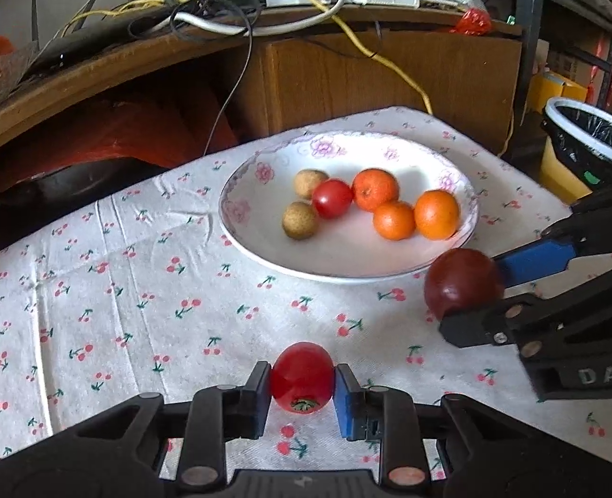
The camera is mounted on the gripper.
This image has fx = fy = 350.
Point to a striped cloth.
Not in this picture.

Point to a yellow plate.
Yellow plate not found.

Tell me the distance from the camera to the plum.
15.1 centimetres.

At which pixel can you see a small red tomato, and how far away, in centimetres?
x=301, y=377, 13.7 centimetres

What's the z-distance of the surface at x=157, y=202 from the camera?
29.4 centimetres.

